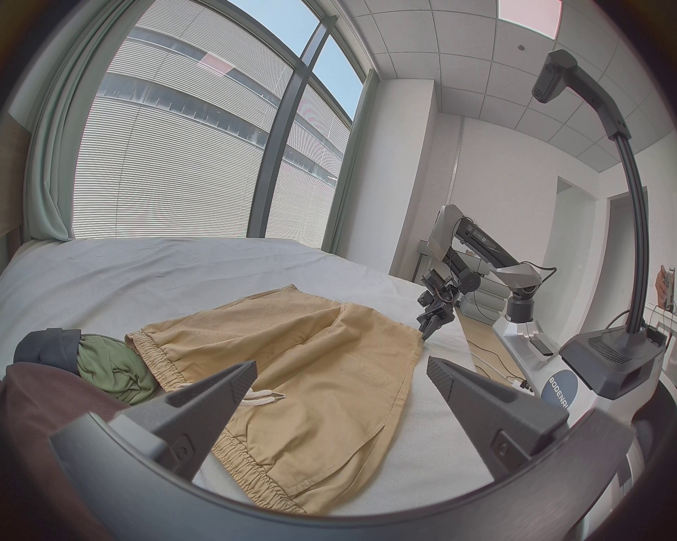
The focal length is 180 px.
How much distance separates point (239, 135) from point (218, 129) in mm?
179

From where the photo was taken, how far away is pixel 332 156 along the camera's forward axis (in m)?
1.986

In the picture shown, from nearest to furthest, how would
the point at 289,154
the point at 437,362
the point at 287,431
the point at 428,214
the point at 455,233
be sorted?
the point at 437,362 < the point at 287,431 < the point at 455,233 < the point at 289,154 < the point at 428,214

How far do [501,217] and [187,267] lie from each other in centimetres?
336.4

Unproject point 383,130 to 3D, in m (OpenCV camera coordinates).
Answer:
(0.577, -1.784, 1.936)

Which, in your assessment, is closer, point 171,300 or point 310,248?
point 171,300

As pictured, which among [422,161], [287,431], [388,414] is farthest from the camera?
[422,161]

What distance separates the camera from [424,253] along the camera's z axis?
241.1cm

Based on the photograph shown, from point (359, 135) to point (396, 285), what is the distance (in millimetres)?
2064

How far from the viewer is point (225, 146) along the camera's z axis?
1.002m

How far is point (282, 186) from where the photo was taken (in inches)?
60.23

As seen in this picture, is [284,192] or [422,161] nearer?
[284,192]

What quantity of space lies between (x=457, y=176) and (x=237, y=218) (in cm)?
294.2

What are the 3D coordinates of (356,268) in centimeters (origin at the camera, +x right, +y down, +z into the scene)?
(12.1, -1.1, 120.5)

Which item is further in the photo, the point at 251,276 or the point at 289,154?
the point at 289,154

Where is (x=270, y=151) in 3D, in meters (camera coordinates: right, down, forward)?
(-0.551, -0.971, 1.282)

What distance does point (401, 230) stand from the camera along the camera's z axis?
6.630 ft

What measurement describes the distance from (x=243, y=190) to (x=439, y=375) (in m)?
1.605

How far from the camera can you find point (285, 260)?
93.8 centimetres

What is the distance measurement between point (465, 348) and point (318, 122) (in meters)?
2.243

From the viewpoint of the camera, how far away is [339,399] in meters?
0.237

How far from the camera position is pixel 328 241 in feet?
7.329

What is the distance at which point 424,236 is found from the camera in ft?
8.417
